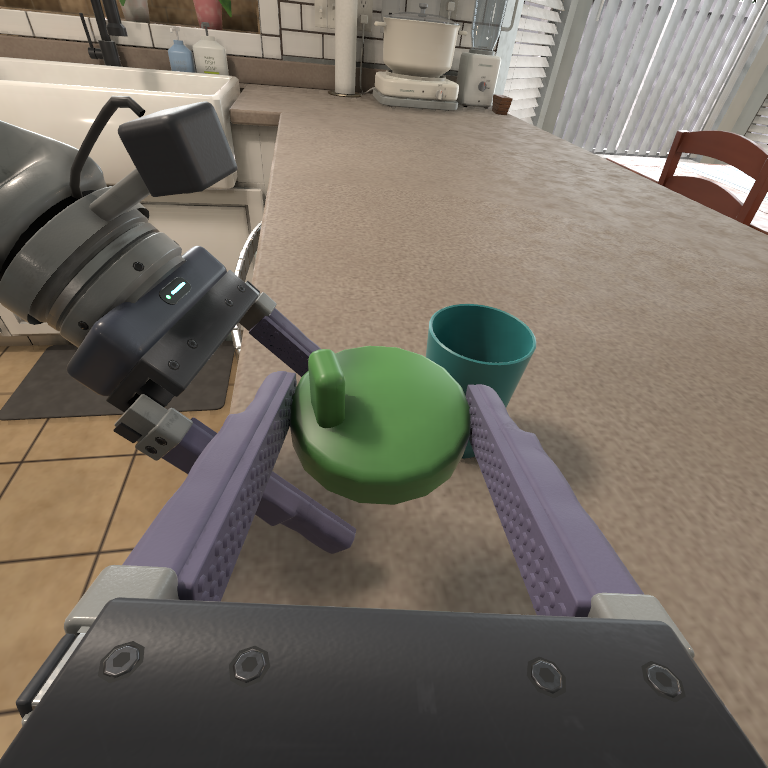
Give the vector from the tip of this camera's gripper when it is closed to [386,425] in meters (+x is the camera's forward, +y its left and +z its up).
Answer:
(-0.025, -0.002, -0.009)

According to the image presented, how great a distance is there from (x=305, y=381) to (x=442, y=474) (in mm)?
63

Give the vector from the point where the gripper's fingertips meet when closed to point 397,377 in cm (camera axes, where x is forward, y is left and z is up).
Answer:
(-0.8, -0.6, 0.8)

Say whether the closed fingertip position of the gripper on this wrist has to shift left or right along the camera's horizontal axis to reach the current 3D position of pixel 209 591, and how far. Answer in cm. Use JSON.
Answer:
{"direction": "left", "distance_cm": 3.3}

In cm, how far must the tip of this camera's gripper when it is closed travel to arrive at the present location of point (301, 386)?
3.2

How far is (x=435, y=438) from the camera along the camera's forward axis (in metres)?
0.144

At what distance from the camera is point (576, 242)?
63.2 cm

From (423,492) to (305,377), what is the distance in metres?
0.063

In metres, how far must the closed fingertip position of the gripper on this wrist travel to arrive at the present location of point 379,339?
0.232

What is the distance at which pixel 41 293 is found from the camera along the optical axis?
0.517 ft

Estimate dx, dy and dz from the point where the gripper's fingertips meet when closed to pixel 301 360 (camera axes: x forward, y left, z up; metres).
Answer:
(0.086, 0.050, 0.020)

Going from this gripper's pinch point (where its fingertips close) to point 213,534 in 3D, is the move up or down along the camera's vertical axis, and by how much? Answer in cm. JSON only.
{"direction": "down", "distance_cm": 2.5}

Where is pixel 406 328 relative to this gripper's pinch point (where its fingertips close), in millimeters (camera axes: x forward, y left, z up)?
(245, -24, 61)

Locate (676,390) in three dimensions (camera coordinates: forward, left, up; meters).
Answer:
(0.373, -0.265, -0.006)

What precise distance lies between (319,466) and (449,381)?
0.205 feet

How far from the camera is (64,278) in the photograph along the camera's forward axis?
0.514 feet

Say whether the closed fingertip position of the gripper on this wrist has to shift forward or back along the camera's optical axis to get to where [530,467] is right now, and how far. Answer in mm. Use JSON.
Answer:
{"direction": "back", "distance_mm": 56}

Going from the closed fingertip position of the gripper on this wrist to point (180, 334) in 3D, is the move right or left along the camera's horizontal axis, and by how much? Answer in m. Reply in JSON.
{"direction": "left", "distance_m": 0.087}

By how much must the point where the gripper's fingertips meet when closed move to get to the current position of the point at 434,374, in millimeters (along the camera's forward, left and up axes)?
(-1, -22, 9)

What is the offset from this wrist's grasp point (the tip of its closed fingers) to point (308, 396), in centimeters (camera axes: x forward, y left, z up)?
(-1.4, 2.7, 0.1)
